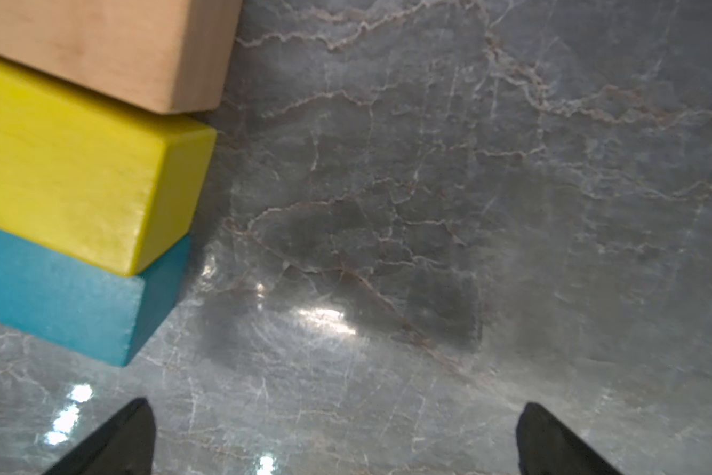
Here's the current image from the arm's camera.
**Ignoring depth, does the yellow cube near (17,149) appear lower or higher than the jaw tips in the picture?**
Higher.

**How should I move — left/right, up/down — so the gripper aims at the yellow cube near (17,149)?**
60 millimetres left, then 68 millimetres up.

